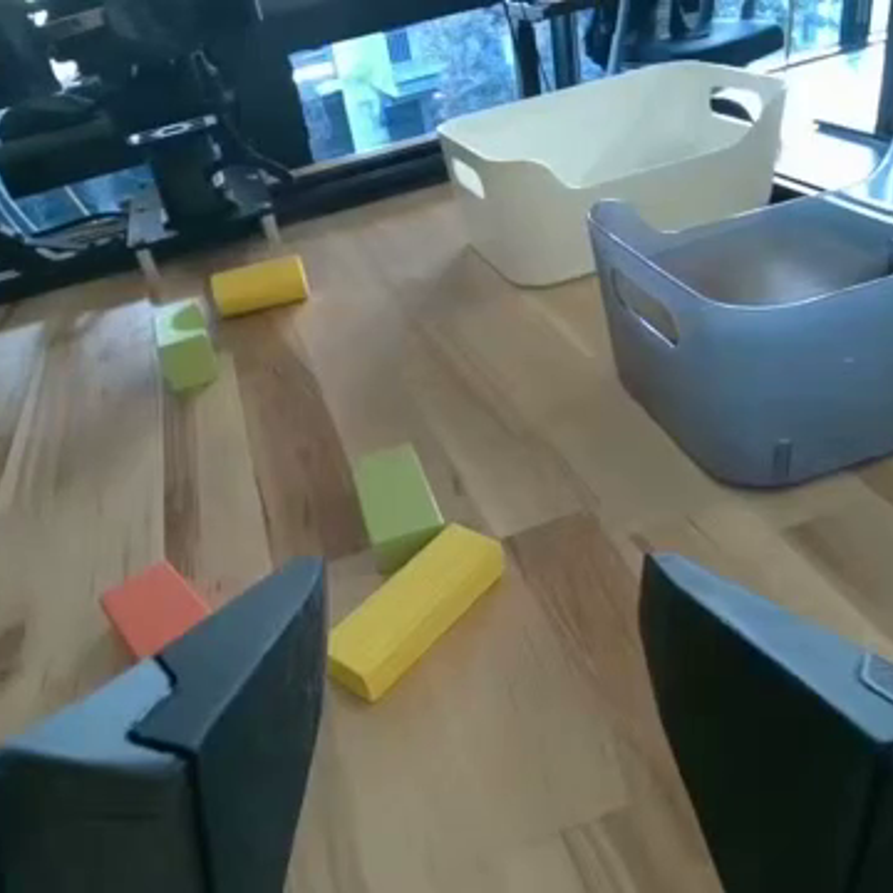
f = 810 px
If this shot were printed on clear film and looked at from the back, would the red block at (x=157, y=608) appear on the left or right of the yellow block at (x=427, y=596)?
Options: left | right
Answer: right
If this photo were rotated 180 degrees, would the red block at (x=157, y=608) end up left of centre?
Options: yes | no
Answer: no
